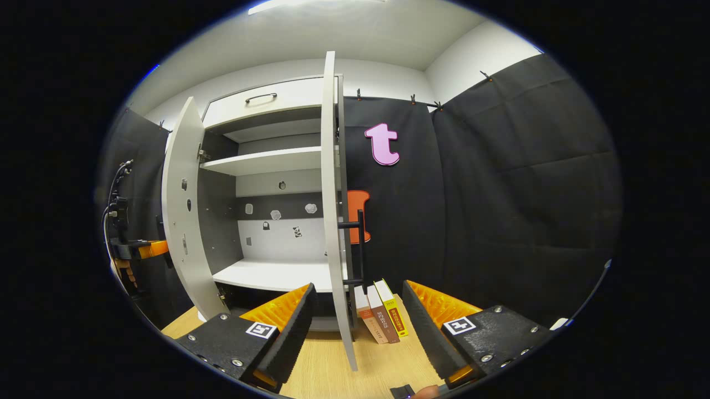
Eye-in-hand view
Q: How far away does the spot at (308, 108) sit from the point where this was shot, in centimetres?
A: 54.5
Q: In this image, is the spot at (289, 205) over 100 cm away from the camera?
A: Nope.
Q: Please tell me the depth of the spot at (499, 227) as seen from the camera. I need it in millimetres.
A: 863
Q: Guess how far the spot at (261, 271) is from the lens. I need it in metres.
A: 0.642
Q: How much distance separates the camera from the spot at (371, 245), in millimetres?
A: 1169
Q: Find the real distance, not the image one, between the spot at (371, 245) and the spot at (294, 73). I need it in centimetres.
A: 216.8
